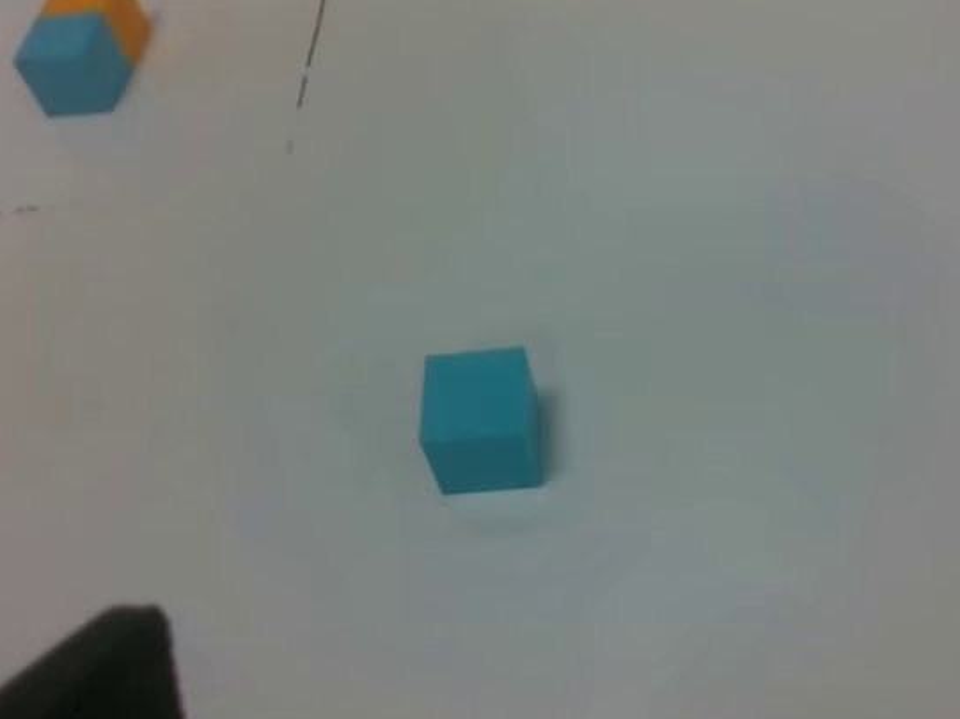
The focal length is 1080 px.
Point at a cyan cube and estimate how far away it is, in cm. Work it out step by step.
Pixel: (481, 418)
Edge pixels: (475, 351), (485, 493)
Span in the image = sqrt((485 - 475)^2 + (493 - 351)^2) = 142 px
True span: about 5.4 cm
Depth = focal length * true span / span in the image = 1080 * 5.4 / 142 = 41.1 cm
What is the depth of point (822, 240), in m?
0.48
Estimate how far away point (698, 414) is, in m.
0.43
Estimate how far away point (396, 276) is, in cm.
49.3
